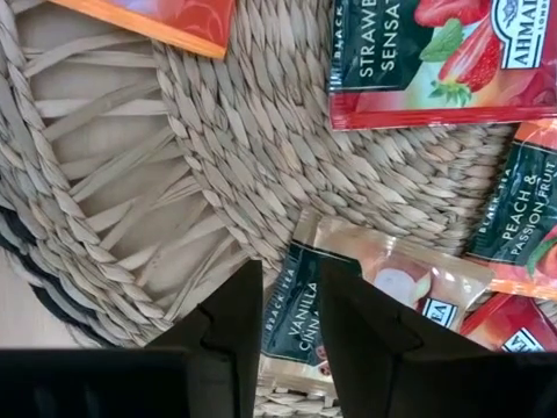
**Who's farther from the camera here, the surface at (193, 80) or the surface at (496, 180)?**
the surface at (496, 180)

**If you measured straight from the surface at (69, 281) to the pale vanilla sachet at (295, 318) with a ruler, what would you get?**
approximately 75 mm

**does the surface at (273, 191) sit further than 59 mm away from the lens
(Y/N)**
Y

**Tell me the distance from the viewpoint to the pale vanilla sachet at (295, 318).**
approximately 130 mm

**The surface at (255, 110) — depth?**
approximately 113 mm

